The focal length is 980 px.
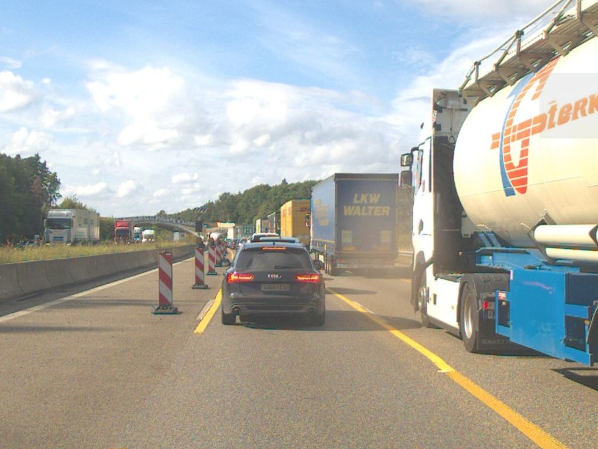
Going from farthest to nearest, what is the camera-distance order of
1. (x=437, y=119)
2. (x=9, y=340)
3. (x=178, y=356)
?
(x=437, y=119)
(x=9, y=340)
(x=178, y=356)

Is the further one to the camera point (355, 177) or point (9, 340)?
point (355, 177)

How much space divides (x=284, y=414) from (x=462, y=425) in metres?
1.53

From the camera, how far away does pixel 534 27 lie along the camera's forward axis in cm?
1126

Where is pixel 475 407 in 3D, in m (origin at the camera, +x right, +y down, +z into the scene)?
(1.62, 1.61, 9.09)

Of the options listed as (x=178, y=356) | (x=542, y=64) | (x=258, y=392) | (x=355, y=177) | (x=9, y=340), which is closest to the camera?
(x=258, y=392)

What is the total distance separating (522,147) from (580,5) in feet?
6.45

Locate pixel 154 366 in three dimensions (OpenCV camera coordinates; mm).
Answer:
(-1726, 1620, 11709)

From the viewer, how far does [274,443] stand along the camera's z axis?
7.42 meters

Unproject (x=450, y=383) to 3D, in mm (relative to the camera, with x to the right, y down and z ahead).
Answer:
(1623, 1628, 10613)

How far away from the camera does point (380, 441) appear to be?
7.54 m

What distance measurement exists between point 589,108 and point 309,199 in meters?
57.4

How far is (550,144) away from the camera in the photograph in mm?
10063

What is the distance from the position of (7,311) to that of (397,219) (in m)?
21.9

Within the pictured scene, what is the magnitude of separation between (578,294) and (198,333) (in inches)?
309

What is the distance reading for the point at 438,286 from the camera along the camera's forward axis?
638 inches

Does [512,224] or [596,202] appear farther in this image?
[512,224]

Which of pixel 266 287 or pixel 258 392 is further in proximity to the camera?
pixel 266 287

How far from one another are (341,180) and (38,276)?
1529 centimetres

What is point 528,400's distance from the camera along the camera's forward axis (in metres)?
9.53

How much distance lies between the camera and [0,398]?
9.29m

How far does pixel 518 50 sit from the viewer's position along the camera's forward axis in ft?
38.7

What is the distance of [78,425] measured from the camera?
7889 mm
